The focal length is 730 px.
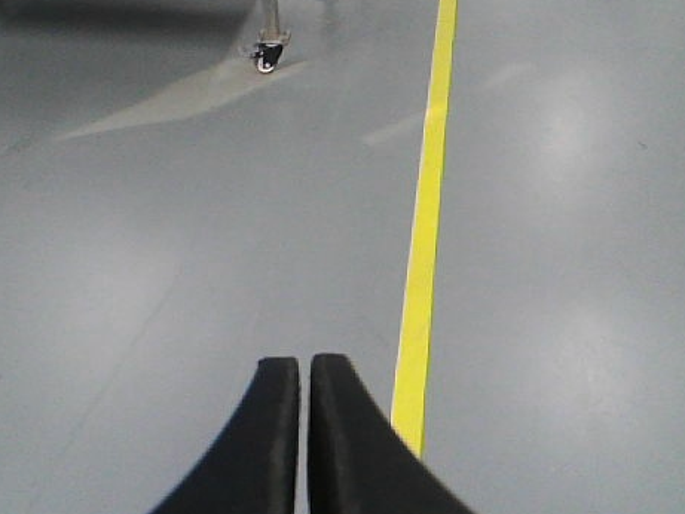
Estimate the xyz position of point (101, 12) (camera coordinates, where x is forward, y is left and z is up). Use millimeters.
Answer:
(2427, 814, 828)

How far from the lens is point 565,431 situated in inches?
49.00

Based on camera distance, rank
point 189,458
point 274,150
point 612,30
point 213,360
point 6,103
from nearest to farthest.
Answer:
point 189,458, point 213,360, point 274,150, point 6,103, point 612,30

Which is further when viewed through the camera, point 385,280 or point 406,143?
point 406,143

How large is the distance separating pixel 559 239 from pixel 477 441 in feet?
1.749

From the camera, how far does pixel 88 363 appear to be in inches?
53.69

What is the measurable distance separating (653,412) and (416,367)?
0.390 m

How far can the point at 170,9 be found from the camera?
2.426 metres

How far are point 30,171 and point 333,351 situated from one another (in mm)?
956

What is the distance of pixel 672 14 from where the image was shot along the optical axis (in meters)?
2.270

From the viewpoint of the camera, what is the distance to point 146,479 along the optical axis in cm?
119.2

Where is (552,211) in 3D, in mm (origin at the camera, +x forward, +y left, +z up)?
(1636, -456, 100)

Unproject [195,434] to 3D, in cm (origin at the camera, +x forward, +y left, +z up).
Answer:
(124.9, 24.9, -30.1)

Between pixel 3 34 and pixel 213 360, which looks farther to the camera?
pixel 3 34

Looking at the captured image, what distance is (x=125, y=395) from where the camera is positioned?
4.291ft

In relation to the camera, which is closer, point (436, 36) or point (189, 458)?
point (189, 458)

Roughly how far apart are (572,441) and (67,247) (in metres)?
1.090

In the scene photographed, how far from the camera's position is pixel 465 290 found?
147.3cm

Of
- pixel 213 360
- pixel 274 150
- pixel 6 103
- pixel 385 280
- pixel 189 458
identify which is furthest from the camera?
pixel 6 103

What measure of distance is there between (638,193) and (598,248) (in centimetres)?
21.5

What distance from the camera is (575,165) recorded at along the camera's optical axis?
1.751 meters

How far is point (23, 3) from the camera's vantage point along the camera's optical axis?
2497 millimetres

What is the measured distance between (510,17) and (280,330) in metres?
1.409
